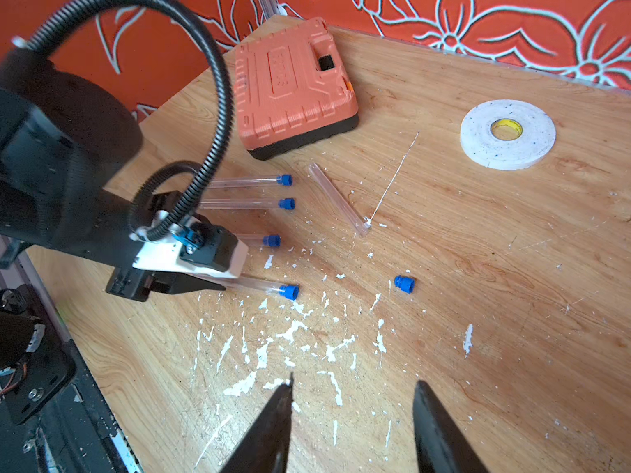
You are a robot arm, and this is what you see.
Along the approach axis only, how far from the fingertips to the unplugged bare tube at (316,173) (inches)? Estimated 14.2 in.
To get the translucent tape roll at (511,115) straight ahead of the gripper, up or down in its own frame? You'd move up.
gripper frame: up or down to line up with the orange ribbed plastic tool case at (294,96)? Move the gripper up.
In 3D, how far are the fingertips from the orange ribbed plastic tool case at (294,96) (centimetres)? Roughly 44.5 cm.
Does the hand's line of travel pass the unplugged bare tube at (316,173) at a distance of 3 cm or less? Nope
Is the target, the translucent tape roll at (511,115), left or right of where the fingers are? For the translucent tape roll at (511,115), it's right.
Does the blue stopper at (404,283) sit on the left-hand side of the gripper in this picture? Nope
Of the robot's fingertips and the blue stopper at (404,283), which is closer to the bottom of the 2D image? The robot's fingertips are closer to the bottom edge than the blue stopper at (404,283).
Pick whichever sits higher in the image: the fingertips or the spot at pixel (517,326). In the image, the spot at pixel (517,326) appears higher than the fingertips.
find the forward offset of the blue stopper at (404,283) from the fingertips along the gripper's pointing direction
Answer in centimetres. About 19.6 cm along the axis.
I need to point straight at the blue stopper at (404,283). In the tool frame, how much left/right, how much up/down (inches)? You'd move 2.2 in right and 3.6 in down.
